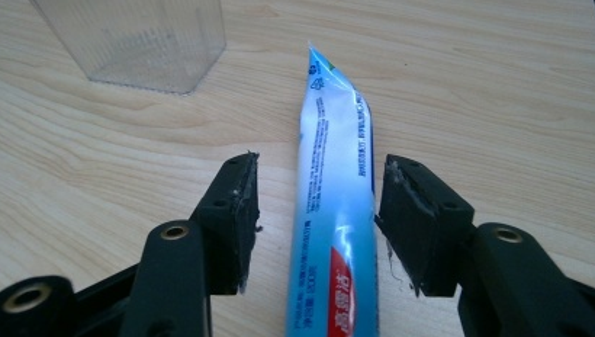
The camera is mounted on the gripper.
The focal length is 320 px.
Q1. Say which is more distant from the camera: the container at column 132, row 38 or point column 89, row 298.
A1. the container at column 132, row 38

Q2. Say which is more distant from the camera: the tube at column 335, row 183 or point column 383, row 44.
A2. point column 383, row 44

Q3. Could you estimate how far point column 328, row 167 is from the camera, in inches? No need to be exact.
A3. ~6 inches

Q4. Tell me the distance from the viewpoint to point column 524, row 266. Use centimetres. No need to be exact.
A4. ~6 centimetres

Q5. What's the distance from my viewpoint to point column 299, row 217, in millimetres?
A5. ~151 millimetres

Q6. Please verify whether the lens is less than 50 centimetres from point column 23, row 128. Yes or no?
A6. yes

